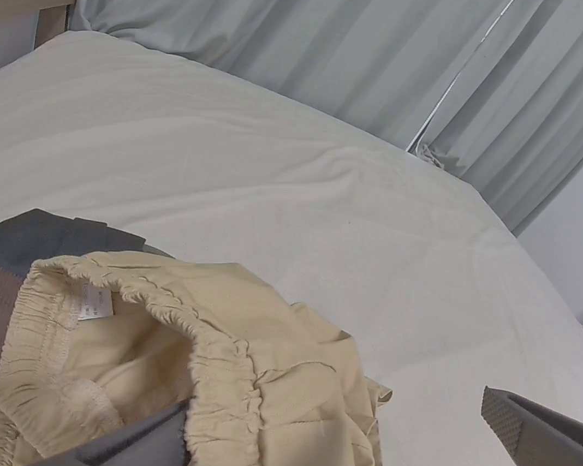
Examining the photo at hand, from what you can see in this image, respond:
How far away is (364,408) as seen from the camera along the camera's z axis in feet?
0.660

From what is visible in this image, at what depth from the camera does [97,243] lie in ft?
0.707

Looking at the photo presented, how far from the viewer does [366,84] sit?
3.382 feet

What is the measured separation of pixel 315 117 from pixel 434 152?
2.352 feet

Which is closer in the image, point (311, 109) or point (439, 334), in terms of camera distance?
point (439, 334)

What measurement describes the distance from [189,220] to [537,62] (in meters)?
1.569

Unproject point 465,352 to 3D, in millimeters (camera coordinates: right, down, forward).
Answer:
(263, 184, 358)

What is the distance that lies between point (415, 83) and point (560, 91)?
918mm

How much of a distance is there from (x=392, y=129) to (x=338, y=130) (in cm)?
39.8

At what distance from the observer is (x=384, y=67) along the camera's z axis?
3.218 feet

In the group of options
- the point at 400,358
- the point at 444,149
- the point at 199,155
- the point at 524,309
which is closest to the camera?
the point at 400,358

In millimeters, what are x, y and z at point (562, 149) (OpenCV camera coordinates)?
(1663, -575, 1246)

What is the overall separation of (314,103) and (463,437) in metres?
1.130

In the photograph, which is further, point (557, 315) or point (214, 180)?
point (557, 315)

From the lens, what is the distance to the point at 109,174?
33.6cm

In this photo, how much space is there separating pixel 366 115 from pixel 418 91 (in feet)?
0.827

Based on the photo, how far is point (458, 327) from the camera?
399mm

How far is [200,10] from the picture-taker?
2.520 feet

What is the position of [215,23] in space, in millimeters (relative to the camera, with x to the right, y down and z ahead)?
(-263, -663, 791)

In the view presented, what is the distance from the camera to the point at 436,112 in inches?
44.68

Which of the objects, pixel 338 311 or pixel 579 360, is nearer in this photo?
pixel 338 311

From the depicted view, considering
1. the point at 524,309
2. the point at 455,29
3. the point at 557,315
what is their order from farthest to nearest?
the point at 455,29 > the point at 557,315 > the point at 524,309

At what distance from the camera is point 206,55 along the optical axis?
0.866 m
